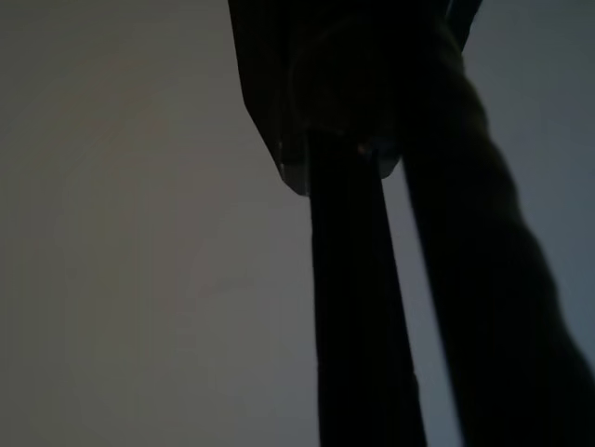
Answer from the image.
closer to camera (the surface at 446,351 vs the surface at 473,144) - the surface at 446,351
viewer distance to the surface at 466,126 - 2.9 inches
the surface at 383,218 camera depth - 2.2 inches
true distance the surface at 542,317 to the surface at 446,351 - 0.7 inches
range the surface at 383,218 to the surface at 466,126 - 1.3 inches
depth reading for the surface at 542,317 - 2.4 inches
